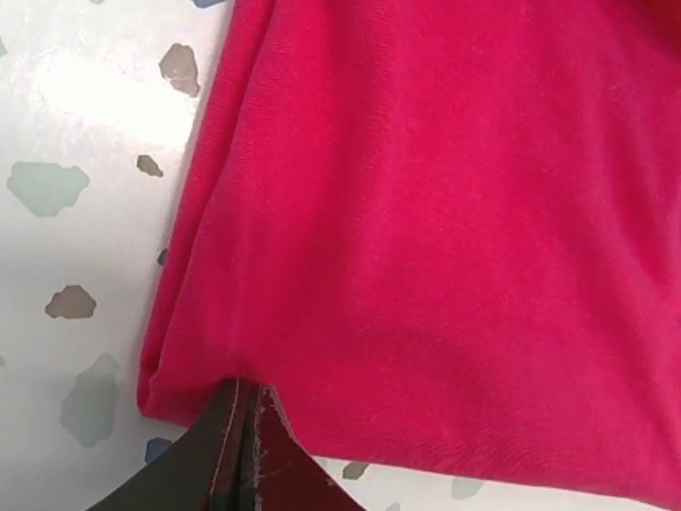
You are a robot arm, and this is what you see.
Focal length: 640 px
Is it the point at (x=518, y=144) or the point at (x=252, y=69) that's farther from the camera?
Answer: point at (x=518, y=144)
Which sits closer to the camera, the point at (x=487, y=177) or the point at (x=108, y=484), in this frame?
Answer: point at (x=108, y=484)
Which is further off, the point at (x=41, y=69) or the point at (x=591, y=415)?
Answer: point at (x=591, y=415)
